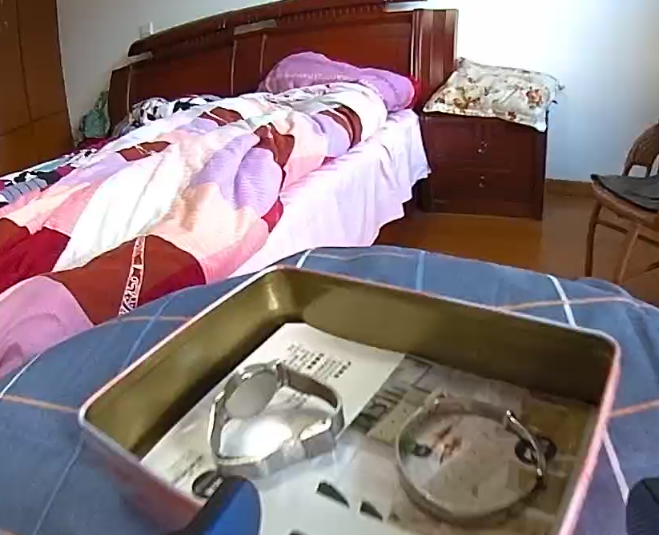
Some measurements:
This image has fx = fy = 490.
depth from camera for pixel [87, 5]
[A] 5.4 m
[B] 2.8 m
[B]

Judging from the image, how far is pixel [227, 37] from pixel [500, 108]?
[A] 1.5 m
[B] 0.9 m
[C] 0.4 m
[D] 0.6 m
[A]

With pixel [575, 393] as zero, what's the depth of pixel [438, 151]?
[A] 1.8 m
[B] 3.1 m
[A]

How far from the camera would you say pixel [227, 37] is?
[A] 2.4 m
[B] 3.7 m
[A]

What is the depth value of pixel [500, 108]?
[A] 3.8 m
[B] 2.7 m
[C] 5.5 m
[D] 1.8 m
[D]

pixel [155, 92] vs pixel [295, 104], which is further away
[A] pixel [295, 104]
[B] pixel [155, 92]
[B]

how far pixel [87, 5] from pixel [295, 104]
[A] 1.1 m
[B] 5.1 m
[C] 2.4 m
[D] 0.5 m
[C]

